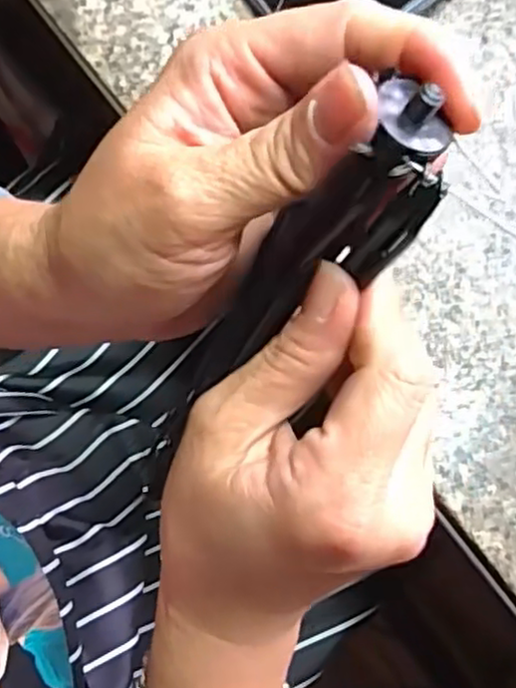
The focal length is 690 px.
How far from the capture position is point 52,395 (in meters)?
0.482

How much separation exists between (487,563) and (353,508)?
193 millimetres

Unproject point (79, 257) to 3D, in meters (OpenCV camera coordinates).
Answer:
(-0.047, -0.022, 0.186)

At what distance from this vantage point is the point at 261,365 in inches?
7.42

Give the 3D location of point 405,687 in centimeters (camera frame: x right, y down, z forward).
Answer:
(22.1, 51.4, 97.4)

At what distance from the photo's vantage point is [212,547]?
7.24 inches

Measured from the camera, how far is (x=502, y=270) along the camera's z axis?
0.357m

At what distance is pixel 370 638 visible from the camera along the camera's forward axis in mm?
996

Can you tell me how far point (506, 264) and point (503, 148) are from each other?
6.4cm

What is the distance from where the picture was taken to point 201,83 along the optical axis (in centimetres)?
18.0

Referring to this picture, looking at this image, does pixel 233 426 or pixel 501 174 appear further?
pixel 501 174

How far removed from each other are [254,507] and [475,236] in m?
0.241

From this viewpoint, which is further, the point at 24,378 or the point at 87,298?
the point at 24,378

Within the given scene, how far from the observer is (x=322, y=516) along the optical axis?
0.158m

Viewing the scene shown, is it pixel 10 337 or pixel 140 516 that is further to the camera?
pixel 140 516

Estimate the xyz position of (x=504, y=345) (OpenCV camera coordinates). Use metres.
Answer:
(0.122, 0.002, 0.346)

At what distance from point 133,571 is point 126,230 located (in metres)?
0.288

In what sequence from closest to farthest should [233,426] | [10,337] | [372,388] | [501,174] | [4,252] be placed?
[372,388]
[233,426]
[4,252]
[10,337]
[501,174]

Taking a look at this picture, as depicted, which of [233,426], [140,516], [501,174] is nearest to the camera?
[233,426]

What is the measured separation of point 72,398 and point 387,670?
747mm

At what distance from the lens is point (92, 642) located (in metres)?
0.375

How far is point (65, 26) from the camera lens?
0.394m

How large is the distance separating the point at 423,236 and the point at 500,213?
4.3 centimetres
